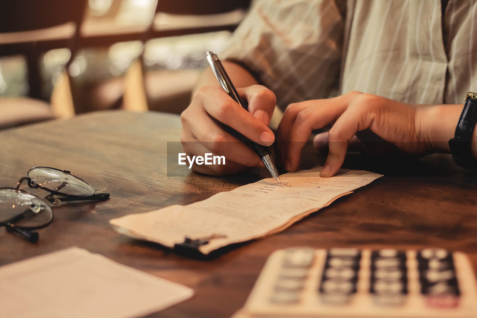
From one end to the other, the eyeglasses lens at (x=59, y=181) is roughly 4.9 cm.
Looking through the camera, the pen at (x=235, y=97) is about 53.2 cm away.
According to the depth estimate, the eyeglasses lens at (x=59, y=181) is 47.3 cm from the camera.
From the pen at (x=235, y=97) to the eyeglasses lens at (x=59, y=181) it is 15.2 cm.
